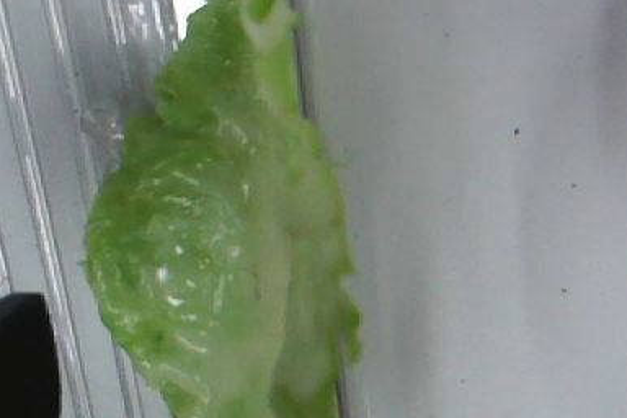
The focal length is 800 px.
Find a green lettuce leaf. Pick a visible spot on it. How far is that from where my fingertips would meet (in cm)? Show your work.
Where the fingertips would meet: at (360, 345), depth ≈ 12.1 cm
Green lettuce leaf: at (221, 263), depth ≈ 15.8 cm
Ahead = object depth - fingertip depth = 15.8 - 12.1 = 3.7 cm
Right of the fingertips ≈ -2.7 cm
Down from the fingertips ≈ -0.6 cm
Total distance = √(ahead² + right² + down²) = √(3.7² + (-2.7)² + (-0.6)²) = 4.6 cm
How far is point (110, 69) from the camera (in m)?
0.163
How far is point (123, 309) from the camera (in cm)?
16.5
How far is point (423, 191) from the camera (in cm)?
17.5
